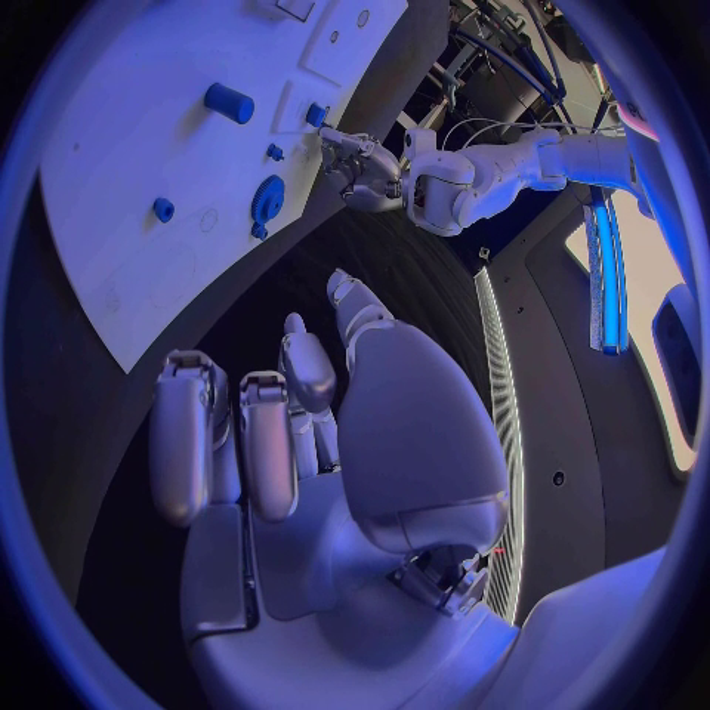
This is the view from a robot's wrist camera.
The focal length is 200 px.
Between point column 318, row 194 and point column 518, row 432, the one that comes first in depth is point column 318, row 194.
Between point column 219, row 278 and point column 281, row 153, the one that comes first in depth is point column 281, row 153.
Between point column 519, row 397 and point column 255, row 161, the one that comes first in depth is point column 255, row 161.
